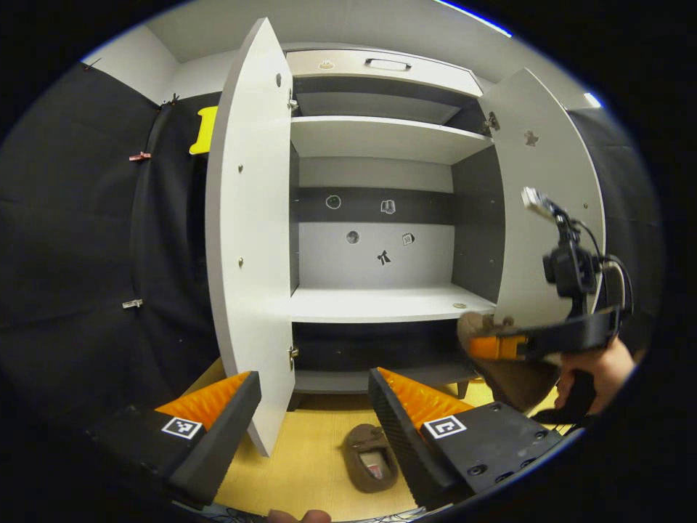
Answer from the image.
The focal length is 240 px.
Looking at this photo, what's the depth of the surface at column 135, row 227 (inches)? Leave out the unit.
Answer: 24.2
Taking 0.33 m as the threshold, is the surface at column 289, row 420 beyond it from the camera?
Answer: yes
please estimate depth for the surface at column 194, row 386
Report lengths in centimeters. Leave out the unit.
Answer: 49.8
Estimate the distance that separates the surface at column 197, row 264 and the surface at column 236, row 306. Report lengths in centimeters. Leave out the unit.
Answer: 78.6
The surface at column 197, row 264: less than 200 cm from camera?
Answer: yes
